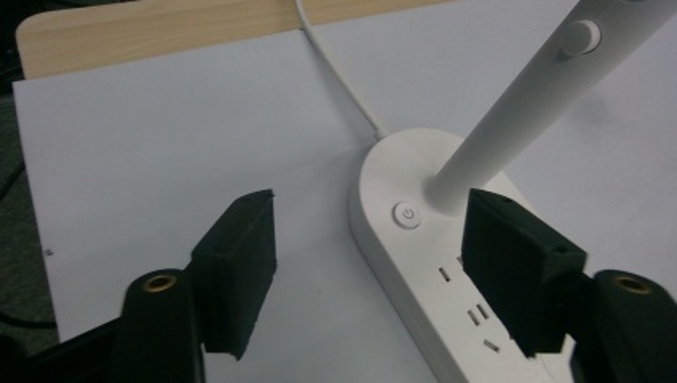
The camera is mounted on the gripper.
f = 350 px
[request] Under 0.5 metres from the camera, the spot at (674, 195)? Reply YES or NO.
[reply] YES.
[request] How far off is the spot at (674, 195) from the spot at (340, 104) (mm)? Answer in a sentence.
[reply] The Euclidean distance from the spot at (340, 104) to the spot at (674, 195) measures 281 millimetres.
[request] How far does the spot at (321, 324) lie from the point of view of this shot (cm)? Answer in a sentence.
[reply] Seen from the camera, the spot at (321, 324) lies at a depth of 18.3 centimetres.
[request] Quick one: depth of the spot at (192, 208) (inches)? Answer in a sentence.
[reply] Measured from the camera, the spot at (192, 208) is 7.9 inches away.
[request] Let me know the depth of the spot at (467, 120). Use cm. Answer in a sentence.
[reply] The spot at (467, 120) is at a depth of 27.6 centimetres.
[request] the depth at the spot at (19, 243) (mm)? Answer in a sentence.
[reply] The estimated depth of the spot at (19, 243) from the camera is 780 millimetres.
